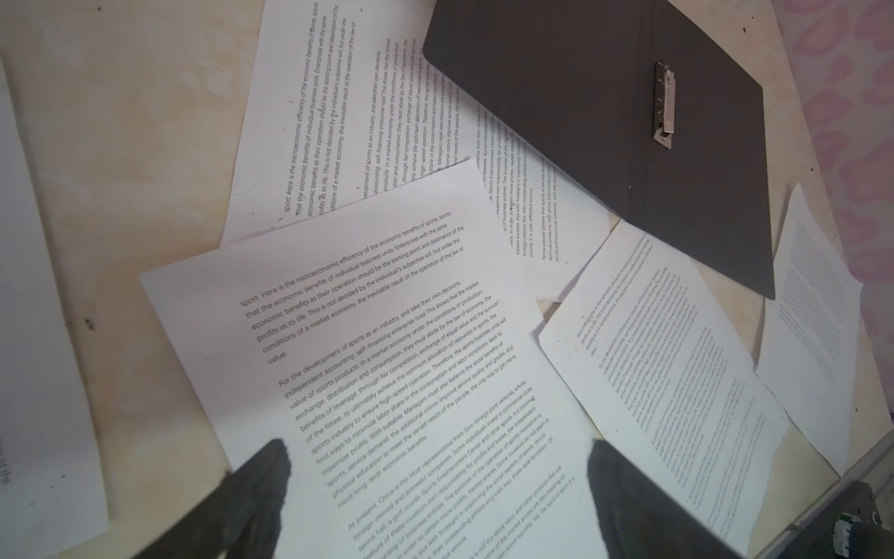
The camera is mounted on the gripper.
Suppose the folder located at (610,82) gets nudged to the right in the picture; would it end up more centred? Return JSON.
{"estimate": "no"}
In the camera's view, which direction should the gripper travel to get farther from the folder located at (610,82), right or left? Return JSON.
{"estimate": "left"}
